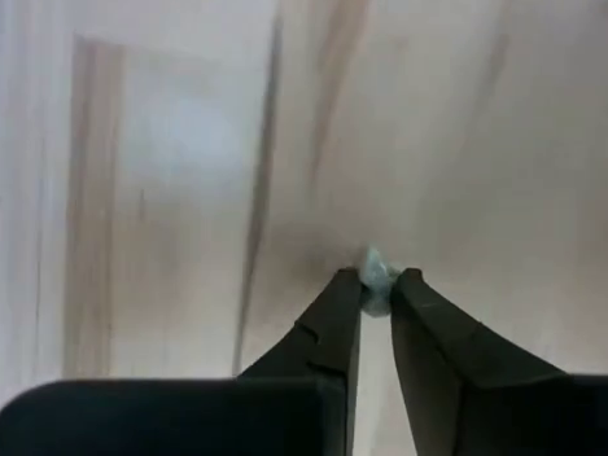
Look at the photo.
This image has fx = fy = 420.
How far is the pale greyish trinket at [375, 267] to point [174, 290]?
That's roughly 0.053 m.
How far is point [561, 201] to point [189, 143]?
That's roughly 0.101 m.
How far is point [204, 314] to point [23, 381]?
That's roughly 0.049 m.
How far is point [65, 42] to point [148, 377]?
That's roughly 0.085 m.
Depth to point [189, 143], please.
Looks like 0.105 m.
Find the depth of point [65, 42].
Roughly 0.099 m from the viewpoint.
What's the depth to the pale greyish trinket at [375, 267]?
Maybe 0.111 m.
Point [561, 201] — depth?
Approximately 0.112 m.
